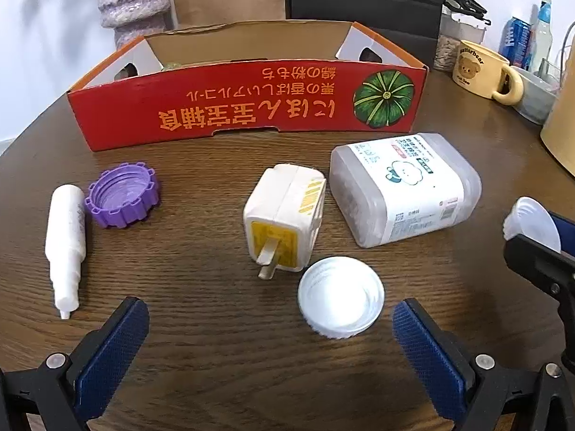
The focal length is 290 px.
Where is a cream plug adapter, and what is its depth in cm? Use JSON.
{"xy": [284, 217], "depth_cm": 13.1}
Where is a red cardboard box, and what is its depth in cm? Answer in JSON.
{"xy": [253, 105], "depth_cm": 22.8}
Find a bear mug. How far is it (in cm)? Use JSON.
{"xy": [481, 72], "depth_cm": 32.4}
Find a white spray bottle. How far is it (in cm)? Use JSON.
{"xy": [65, 241], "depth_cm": 14.4}
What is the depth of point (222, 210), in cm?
18.9
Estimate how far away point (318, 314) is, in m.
0.122
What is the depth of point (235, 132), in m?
0.255
